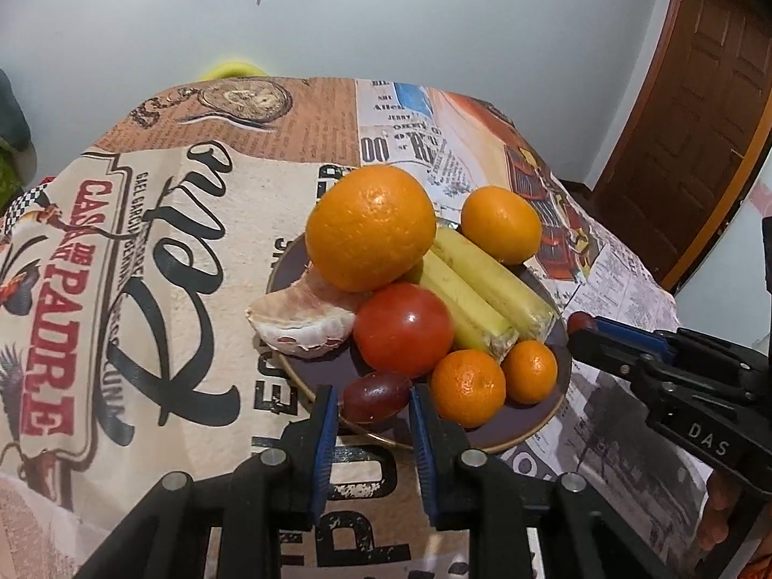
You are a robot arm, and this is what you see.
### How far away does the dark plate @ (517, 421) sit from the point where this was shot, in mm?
Its depth is about 155 mm.

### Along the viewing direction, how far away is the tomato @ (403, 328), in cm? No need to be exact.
Close to 15 cm.

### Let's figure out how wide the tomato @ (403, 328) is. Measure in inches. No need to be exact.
Maybe 2 in.

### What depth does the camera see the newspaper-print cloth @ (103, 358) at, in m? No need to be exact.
It's about 0.14 m away.

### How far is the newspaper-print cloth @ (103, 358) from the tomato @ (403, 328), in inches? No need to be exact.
About 7 in apart.

